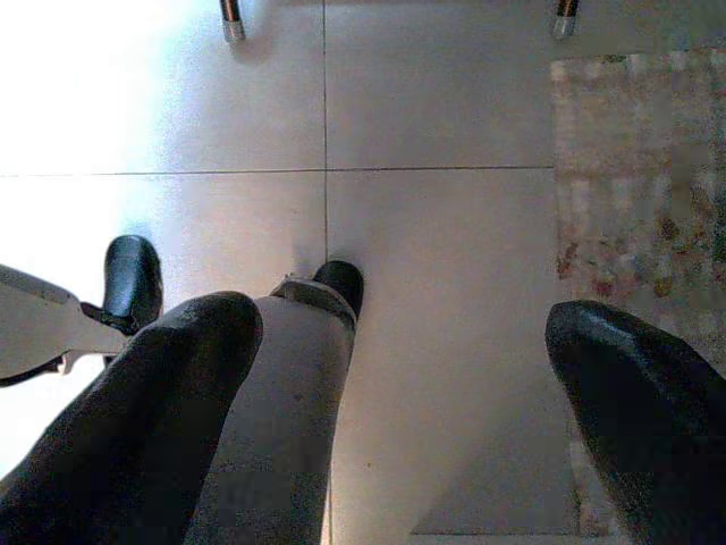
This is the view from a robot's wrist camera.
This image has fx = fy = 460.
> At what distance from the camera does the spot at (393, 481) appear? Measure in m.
~0.618 m
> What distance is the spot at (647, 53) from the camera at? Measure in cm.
~59.3 cm
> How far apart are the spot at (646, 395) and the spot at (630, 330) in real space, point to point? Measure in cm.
~1.2 cm
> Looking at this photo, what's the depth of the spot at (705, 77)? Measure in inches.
~23.4 in
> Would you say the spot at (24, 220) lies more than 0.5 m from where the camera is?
yes
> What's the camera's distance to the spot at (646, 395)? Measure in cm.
~7.0 cm
